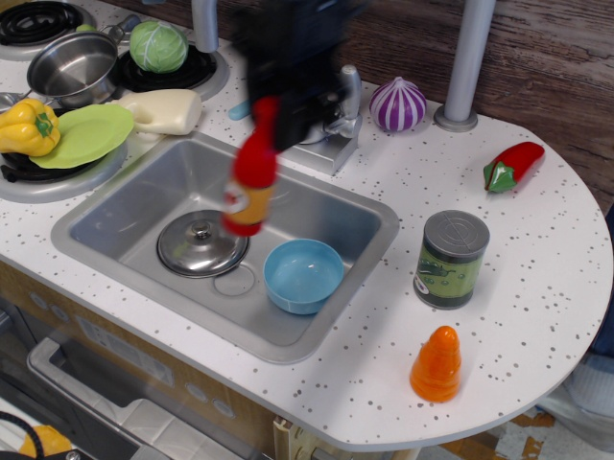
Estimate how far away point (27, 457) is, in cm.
25.7
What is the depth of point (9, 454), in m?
0.257
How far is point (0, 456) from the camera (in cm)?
25.7
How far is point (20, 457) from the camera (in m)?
0.257
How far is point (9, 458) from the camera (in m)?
0.256
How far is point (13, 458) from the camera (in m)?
0.256
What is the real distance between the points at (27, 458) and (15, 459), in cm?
0.5
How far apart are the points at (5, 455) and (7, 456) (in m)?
0.001
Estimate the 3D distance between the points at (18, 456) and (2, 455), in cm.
0.7
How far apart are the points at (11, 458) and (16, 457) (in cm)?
0.2
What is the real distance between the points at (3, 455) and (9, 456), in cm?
0.3
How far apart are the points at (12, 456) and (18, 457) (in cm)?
0.3
